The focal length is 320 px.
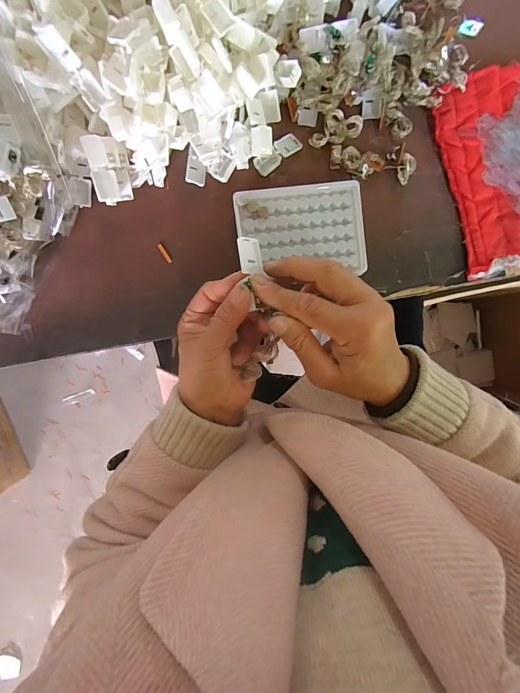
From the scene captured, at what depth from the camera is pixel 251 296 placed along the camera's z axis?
0.786 ft

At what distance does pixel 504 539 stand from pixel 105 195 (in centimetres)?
40.6

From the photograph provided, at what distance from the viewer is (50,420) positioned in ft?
3.455

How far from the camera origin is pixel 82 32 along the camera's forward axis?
0.880 feet

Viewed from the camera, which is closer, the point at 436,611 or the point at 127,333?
the point at 436,611

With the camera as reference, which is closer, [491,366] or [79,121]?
[79,121]

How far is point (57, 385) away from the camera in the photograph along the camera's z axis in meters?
1.051

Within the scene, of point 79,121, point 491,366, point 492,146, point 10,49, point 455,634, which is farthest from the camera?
point 491,366

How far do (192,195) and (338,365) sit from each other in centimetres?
23.7

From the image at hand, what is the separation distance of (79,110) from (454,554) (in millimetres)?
454

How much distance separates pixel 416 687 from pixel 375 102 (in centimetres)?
46.3

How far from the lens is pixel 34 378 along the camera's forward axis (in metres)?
1.033

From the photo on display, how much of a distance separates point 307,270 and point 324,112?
8.59 inches

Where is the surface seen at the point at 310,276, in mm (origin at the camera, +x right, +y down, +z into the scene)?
(36, -50, 233)

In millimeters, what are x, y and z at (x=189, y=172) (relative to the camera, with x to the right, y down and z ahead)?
(-73, -181, 336)

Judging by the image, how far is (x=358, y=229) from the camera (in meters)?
0.339

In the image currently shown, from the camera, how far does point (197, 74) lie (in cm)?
28.4

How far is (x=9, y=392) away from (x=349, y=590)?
47.03 inches

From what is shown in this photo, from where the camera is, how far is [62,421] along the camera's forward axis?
1.058 m

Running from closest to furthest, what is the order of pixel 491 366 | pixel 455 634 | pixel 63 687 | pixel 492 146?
1. pixel 455 634
2. pixel 63 687
3. pixel 492 146
4. pixel 491 366

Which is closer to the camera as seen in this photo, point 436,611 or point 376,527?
point 436,611

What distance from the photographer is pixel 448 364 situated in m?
0.924

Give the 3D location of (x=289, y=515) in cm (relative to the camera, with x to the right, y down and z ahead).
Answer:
(1.9, 11.1, 21.2)
